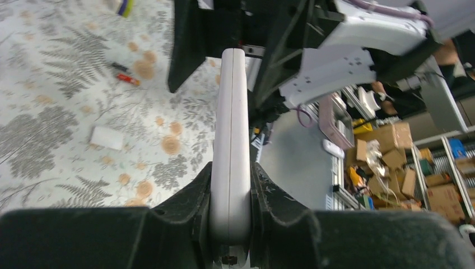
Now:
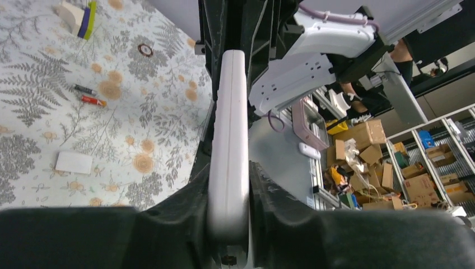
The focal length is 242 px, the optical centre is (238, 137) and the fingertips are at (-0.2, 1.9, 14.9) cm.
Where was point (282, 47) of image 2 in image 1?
[317, 35]
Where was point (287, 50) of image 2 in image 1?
[323, 39]
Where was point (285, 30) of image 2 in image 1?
[324, 17]
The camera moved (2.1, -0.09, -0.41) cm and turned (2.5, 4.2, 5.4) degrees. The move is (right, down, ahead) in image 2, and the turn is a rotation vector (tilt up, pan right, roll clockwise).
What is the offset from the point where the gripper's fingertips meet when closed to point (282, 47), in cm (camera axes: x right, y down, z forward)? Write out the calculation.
Match in image 1: (317, 35)
Lens distortion: too large to triangulate
Estimated depth: about 32.8 cm
Right of the camera = (x - centre x) * depth / focal length = (282 - 238) * 32.8 / 242 = 6.0 cm
Down from the camera = (y - centre y) * depth / focal length = (47 - 137) * 32.8 / 242 = -12.2 cm
From the fingertips = (right, down, depth) - fingertips = (6.0, -12.2, 32.8) - (-0.2, 1.9, 14.9) = (6.2, -14.1, 17.9) cm
Is that point where the fingertips would close? no
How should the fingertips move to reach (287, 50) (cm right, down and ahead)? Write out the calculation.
Match in image 1: (323, 39)
Lens distortion: small
With the camera's turn undone = (323, 39) rotated by (-2.5, -4.2, -5.4) degrees = (294, 47)
Shift in x = 294 - 287 = 7 px, too small to triangulate
Estimated depth: about 36.1 cm
Right of the camera = (x - centre x) * depth / focal length = (287 - 238) * 36.1 / 242 = 7.3 cm
Down from the camera = (y - centre y) * depth / focal length = (50 - 137) * 36.1 / 242 = -13.0 cm
From the fingertips = (right, down, depth) - fingertips = (7.3, -13.0, 36.1) - (-0.2, 1.9, 14.9) = (7.5, -14.9, 21.2) cm
Is that point where the fingertips would close? no
